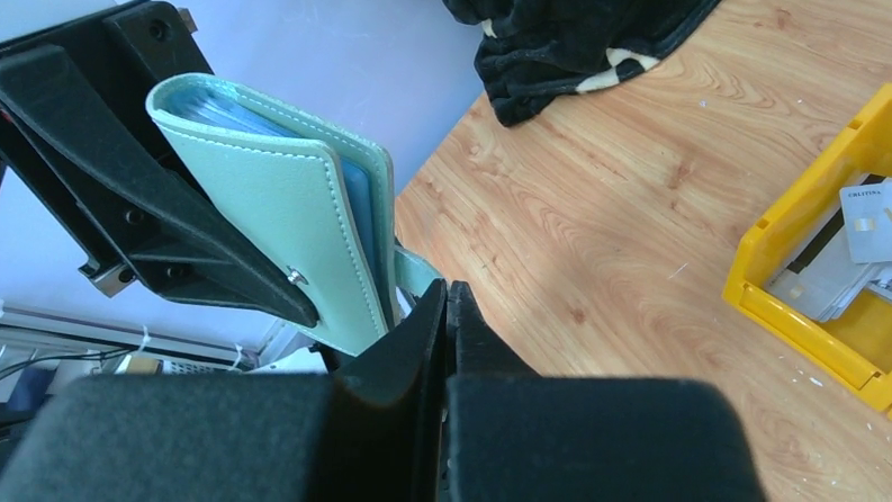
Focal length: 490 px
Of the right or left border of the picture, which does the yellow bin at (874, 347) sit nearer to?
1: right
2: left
1
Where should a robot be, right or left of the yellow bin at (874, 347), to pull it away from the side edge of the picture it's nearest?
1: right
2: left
2
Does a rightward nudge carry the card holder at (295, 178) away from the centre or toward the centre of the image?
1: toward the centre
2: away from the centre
1
